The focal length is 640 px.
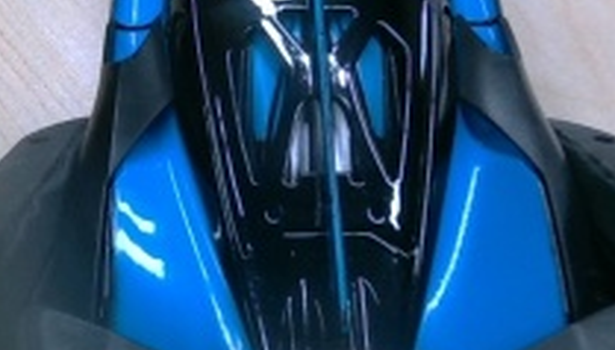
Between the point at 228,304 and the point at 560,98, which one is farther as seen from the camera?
the point at 560,98

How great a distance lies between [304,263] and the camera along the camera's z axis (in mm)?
77

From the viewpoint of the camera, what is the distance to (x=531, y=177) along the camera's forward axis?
0.077m

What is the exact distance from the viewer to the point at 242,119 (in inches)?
3.28

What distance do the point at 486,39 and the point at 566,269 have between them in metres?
0.040

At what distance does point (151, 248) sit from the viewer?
0.239 ft

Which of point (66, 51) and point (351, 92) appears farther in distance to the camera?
point (66, 51)

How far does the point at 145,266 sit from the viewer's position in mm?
72

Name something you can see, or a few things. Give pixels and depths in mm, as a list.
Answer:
- car (310, 66): 84 mm

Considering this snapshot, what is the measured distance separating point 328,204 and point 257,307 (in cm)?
1.5

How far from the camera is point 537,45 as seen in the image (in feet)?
0.419

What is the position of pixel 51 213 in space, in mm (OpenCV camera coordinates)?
(-29, 4, 71)

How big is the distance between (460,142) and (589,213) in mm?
17

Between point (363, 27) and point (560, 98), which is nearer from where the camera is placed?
point (363, 27)

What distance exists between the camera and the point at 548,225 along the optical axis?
7.3 cm

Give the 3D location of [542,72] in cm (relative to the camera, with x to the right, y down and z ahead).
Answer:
(4.5, -2.0, 12.5)

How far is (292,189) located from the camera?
80 mm
